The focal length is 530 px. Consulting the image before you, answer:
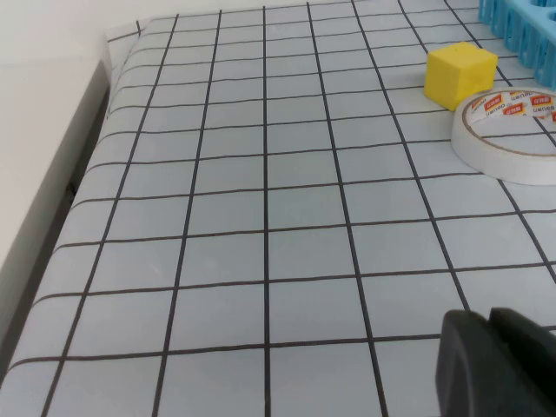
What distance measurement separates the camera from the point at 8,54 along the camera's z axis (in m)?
0.648

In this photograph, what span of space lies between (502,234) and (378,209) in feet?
0.231

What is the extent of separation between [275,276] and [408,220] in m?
0.088

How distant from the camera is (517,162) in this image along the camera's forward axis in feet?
1.066

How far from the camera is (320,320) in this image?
10.32 inches

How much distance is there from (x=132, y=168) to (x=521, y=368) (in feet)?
1.077

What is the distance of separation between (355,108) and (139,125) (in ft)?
0.568

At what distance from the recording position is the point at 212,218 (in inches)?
12.95

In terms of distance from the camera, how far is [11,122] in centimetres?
53.3

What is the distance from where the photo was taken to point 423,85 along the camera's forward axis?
1.445 ft

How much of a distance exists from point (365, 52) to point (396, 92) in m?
0.085

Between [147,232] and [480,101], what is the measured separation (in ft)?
0.820

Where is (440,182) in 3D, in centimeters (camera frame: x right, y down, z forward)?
(10.3, -1.9, 33.8)

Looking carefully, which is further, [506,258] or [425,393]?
[506,258]

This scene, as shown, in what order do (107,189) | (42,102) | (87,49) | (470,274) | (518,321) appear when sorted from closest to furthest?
1. (518,321)
2. (470,274)
3. (107,189)
4. (42,102)
5. (87,49)

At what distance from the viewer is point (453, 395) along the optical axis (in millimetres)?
103

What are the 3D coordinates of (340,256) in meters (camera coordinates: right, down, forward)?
(0.034, 0.024, 0.294)

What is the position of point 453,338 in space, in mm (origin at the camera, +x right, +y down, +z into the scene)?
(34, 25, 105)

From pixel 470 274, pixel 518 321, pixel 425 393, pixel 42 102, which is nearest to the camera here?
pixel 518 321

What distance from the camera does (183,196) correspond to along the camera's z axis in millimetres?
348

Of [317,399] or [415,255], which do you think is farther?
[415,255]

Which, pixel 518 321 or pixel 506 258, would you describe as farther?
pixel 506 258

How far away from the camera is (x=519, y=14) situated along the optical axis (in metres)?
0.425
